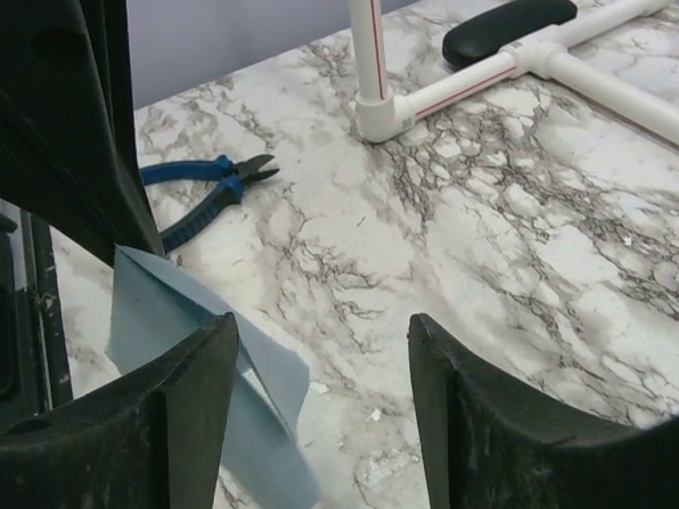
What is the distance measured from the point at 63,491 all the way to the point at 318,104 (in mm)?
541

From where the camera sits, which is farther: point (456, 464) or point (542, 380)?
point (542, 380)

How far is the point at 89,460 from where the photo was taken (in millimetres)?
63

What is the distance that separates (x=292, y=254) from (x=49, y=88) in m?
0.33

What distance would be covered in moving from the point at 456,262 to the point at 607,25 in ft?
1.19

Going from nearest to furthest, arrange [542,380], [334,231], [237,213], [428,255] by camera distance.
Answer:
[542,380] → [428,255] → [334,231] → [237,213]

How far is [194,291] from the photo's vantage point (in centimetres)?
14.9

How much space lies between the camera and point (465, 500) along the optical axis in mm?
77

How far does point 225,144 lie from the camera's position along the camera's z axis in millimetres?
541

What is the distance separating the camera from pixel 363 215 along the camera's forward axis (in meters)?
0.44

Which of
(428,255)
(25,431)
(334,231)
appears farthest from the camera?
(334,231)

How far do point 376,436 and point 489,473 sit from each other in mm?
256

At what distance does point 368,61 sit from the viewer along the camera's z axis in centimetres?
43.4

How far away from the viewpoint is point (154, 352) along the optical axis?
14.9 centimetres

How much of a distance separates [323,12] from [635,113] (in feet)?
1.41

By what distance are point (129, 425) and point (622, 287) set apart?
1.156ft

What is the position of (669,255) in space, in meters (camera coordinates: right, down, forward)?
(0.231, 0.001, 0.361)

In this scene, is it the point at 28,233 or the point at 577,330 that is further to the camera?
the point at 28,233

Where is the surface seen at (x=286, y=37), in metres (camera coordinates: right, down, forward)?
(-0.072, -0.291, 0.700)

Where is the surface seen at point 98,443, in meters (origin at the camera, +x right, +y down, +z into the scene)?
(-0.031, 0.024, 0.066)

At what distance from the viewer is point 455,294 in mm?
368

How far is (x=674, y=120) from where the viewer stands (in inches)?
16.58

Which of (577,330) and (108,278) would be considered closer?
(577,330)
